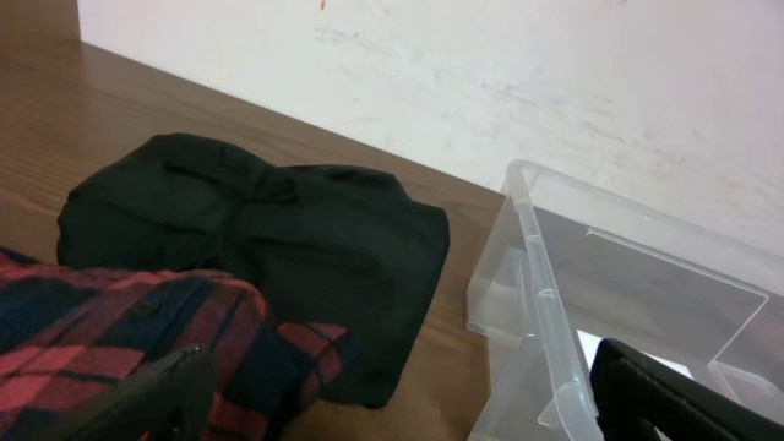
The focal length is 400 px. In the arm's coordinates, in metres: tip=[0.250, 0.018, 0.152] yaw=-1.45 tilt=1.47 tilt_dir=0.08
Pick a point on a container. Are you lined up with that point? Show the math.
Container: pixel (597, 270)
Going straight down, the gripper lands: below the picture
Gap right in the picture ≈ 0.253 m
Gap up in the picture ≈ 0.248 m
Picture right, in the arm's axes = (cos(yaw), sin(yaw)) = (cos(-1.45), sin(-1.45)) = (0.121, -0.993)
Picture up, in the arm's axes = (-sin(yaw), cos(yaw)) = (0.993, 0.121)
Move = gap right × picture right + gap up × picture up = 0.253 × (0.121, -0.993) + 0.248 × (0.993, 0.121) = (0.277, -0.221) m
New position = tip + move = (0.250, 0.018) + (0.277, -0.221) = (0.527, -0.203) m
Length of the move = √(0.277² + (-0.221)²) = 0.354 m
Lined up (within 0.02 m)? 0.354 ≥ 0.02, so no
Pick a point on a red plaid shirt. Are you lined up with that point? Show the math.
Red plaid shirt: pixel (93, 322)
Going straight down, the gripper lands: below the picture
Gap right in the picture ≈ -0.106 m
Gap up in the picture ≈ 0.057 m
Picture right, in the arm's axes = (cos(yaw), sin(yaw)) = (cos(-1.45), sin(-1.45)) = (0.121, -0.993)
Picture up, in the arm's axes = (-sin(yaw), cos(yaw)) = (0.993, 0.121)
Move = gap right × picture right + gap up × picture up = -0.106 × (0.121, -0.993) + 0.057 × (0.993, 0.121) = (0.044, 0.112) m
New position = tip + move = (0.250, 0.018) + (0.044, 0.112) = (0.294, 0.130) m
Length of the move = √(0.044² + 0.112²) = 0.120 m
Lined up (within 0.02 m)? 0.120 ≥ 0.02, so no
